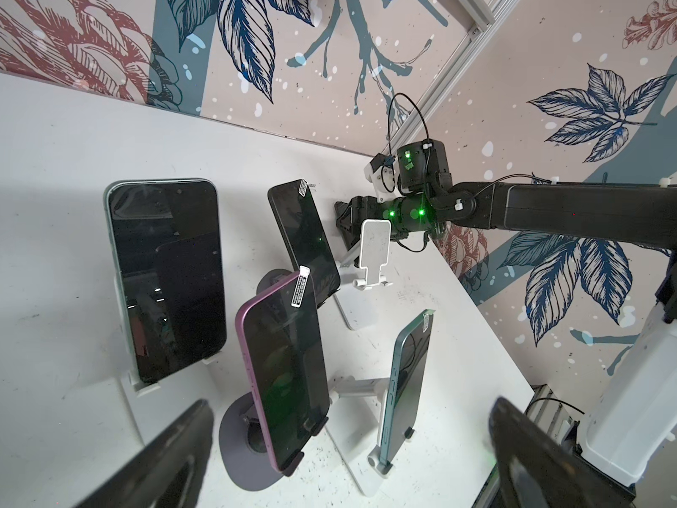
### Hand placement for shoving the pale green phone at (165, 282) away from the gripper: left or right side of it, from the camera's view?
right

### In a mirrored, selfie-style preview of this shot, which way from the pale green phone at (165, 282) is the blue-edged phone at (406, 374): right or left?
left

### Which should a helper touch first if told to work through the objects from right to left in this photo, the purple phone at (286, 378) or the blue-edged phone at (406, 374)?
the blue-edged phone

